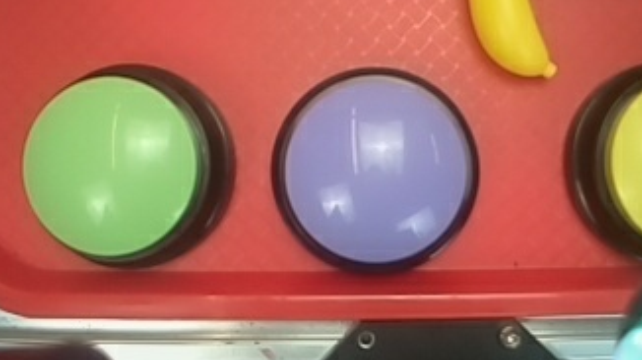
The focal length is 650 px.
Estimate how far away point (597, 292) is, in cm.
26.9
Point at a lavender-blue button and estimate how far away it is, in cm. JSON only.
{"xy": [375, 170], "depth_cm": 24.8}
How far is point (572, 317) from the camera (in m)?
0.28
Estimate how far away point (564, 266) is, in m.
0.28
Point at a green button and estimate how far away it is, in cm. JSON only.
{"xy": [113, 166], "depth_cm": 24.5}
